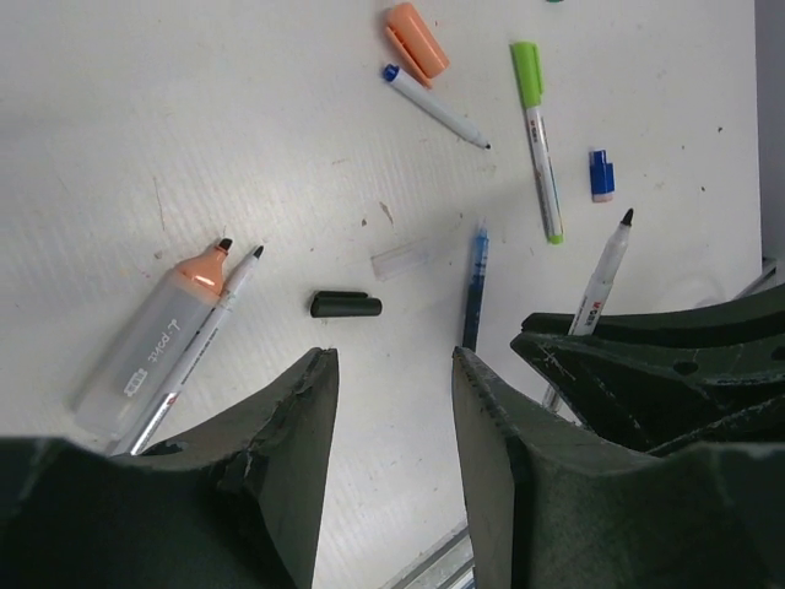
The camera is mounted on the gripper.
(1) Which way do you tap the thin white pen at (394, 74), right or left in this view, to close the gap between it and the blue cap at (601, 171)?
[A] left
[B] right
Solution: B
(2) Would moving the gripper rightward in the image take it from the thin white pen at (394, 74) toward the blue cap at (601, 171)?
[A] yes
[B] no
Solution: A
(3) Viewing this photo on a small screen that starts at the top and scrolls down, which of the blue cap at (601, 171) or the thin white pen at (394, 74) comes into view last?
[A] the thin white pen
[B] the blue cap
Solution: B
